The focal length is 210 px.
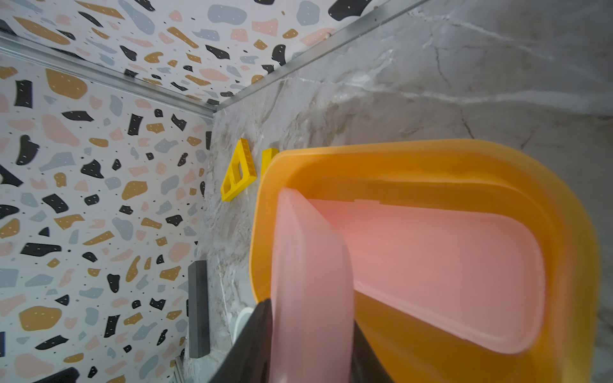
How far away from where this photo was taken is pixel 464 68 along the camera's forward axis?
0.17 m

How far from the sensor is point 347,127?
9.81 inches

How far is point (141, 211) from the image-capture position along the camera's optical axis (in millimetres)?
591

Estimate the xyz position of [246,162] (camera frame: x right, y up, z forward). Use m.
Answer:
(-0.104, 0.048, 0.403)

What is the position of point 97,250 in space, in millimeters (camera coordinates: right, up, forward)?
(-515, -142, 541)

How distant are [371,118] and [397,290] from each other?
154 millimetres

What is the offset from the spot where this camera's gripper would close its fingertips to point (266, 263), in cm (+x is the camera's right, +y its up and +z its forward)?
(-4.3, -3.3, 16.6)

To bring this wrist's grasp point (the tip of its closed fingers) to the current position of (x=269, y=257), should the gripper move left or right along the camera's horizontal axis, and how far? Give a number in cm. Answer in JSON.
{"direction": "left", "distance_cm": 4.0}

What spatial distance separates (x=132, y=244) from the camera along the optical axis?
0.58m

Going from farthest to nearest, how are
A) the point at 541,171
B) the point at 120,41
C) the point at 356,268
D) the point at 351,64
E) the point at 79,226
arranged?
the point at 79,226 > the point at 120,41 > the point at 351,64 > the point at 356,268 > the point at 541,171

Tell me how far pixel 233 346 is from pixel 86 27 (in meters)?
0.56

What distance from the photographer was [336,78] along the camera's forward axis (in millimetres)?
269

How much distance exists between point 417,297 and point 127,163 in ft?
2.27

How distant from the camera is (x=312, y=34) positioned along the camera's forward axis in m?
0.32

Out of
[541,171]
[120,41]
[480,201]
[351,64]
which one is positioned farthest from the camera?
[120,41]

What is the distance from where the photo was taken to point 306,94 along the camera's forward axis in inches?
12.28

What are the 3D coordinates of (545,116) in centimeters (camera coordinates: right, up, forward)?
(15.0, 4.2, 13.1)

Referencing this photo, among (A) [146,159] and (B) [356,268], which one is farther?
(A) [146,159]

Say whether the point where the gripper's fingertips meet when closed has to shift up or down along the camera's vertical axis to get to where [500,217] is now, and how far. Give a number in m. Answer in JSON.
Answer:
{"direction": "up", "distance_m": 0.036}

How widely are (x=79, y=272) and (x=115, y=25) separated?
52.8 centimetres

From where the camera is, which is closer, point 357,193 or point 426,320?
point 426,320

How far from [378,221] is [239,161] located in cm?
34.6

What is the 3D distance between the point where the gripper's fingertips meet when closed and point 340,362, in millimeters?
39

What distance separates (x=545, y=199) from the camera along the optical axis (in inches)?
3.56

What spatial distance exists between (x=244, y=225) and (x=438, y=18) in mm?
383

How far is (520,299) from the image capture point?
118mm
